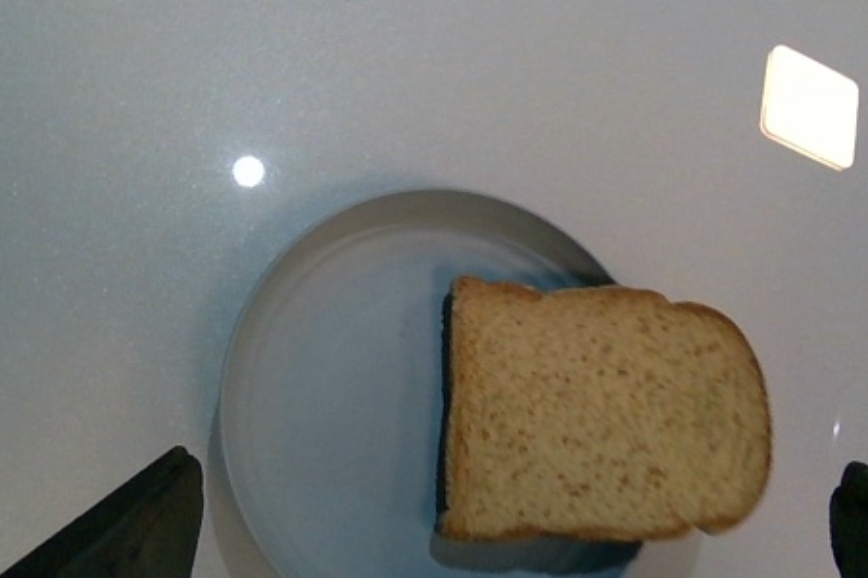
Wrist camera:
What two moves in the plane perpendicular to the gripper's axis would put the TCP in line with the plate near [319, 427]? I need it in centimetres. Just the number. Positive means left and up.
+5.9, -12.8
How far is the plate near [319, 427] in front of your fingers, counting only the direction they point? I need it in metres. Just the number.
0.175
